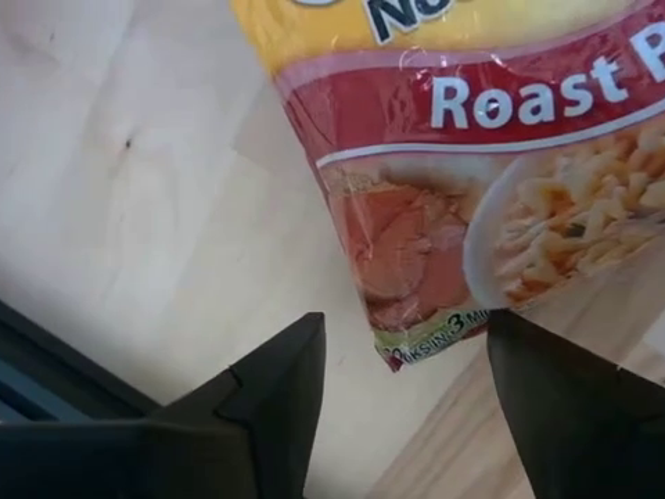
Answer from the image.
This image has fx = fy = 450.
Q1. In terms of distance from the camera, does the spot at pixel 157,452 exceed the packet at 535,153?
A. Yes
B. No
A1. B

Q2. Please tell me the depth of the spot at pixel 329,36 as seen from the camera.
A. 4.9 centimeters
B. 8.4 centimeters
A2. B

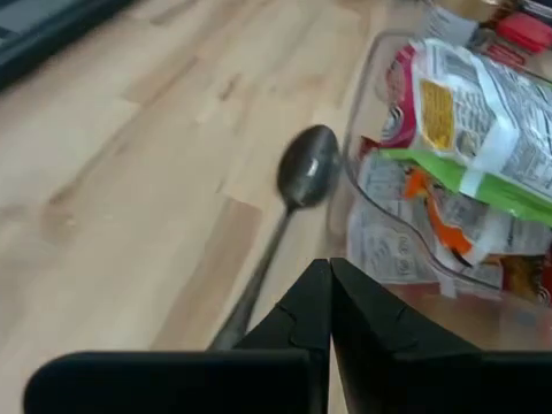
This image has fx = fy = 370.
Q3. In terms of distance from the camera, does the spot at pixel 345,92 exceed the small metal spoon at 299,182?
A. No
B. Yes
A3. B

Q4. Please tell me the depth of the spot at pixel 200,51 as seen from the camera.
A. 37.6 centimeters
B. 79.4 centimeters
C. 17.8 centimeters
D. 8.5 centimeters
A4. A

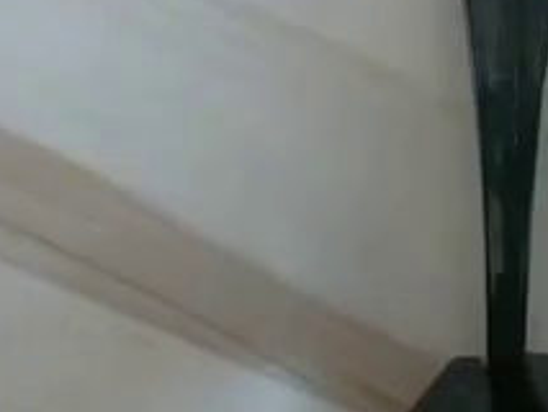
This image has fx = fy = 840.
Q5. Please tell me the depth of the thin dark strip at 497,37 as seen from the camera.
A. 20.8 centimeters
B. 43.1 centimeters
C. 10.1 centimeters
D. 4.9 centimeters
A5. C

